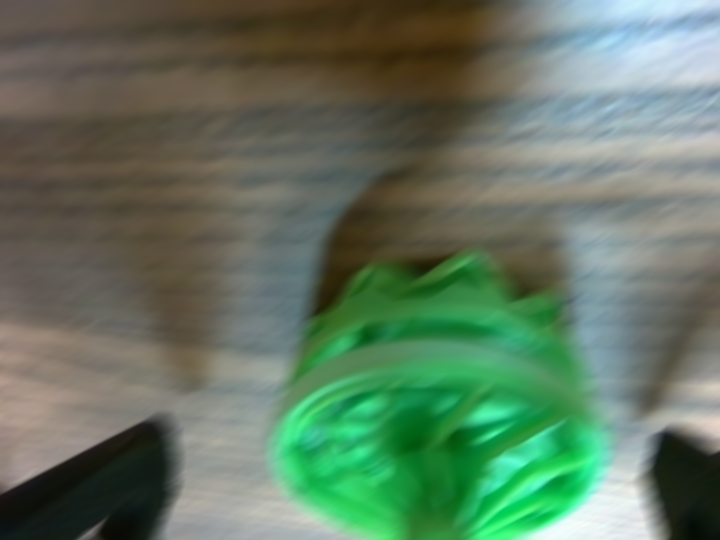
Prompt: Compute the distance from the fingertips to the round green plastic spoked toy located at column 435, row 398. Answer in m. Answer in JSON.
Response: {"value_m": 0.033}

